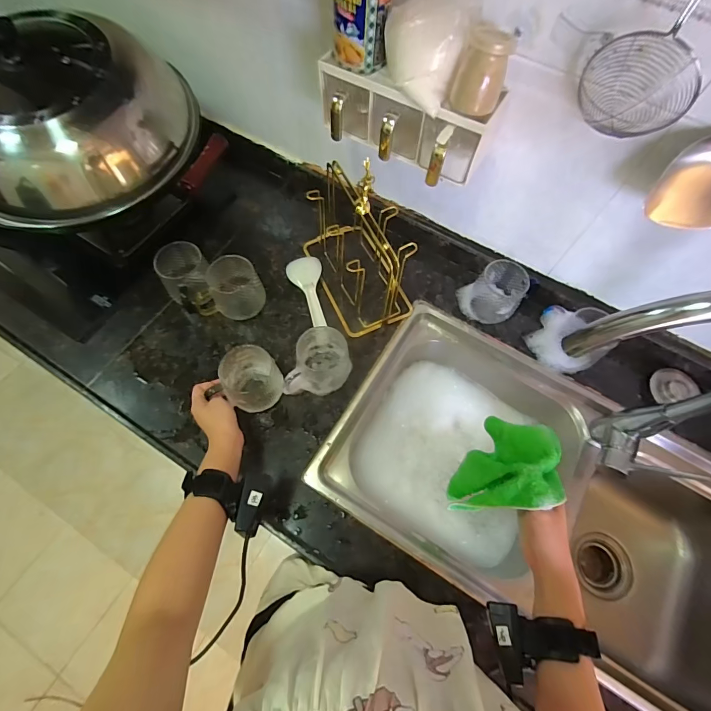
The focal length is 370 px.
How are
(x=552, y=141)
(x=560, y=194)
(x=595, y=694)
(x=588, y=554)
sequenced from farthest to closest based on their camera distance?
(x=588, y=554)
(x=560, y=194)
(x=552, y=141)
(x=595, y=694)

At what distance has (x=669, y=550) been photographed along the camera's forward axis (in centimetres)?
69.8

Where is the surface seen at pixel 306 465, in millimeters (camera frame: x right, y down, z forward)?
(-76, 171, 577)

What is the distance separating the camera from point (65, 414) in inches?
51.78

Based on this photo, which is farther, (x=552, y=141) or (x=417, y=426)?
(x=417, y=426)

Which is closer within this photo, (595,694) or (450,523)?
(595,694)

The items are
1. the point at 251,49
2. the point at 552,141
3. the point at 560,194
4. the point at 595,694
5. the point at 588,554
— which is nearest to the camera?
the point at 595,694

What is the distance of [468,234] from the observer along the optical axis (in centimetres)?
69.4

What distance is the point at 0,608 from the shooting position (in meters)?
1.068

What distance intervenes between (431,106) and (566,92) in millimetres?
162

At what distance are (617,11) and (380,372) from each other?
1.721 ft

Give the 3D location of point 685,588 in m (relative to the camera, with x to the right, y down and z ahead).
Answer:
(0.594, 0.420, 0.669)

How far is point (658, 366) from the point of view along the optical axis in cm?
67.0

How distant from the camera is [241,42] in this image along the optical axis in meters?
0.644

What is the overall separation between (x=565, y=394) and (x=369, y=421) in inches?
14.07

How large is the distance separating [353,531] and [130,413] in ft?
1.307

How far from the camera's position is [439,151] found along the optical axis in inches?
19.05

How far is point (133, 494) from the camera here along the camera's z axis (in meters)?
1.400

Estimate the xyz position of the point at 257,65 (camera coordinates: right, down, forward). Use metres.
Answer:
(-0.176, -0.521, 0.667)

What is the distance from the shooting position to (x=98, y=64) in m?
0.542

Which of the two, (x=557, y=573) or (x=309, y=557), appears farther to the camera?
(x=309, y=557)

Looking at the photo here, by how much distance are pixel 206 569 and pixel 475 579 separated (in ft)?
1.251

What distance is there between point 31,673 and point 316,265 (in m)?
1.431
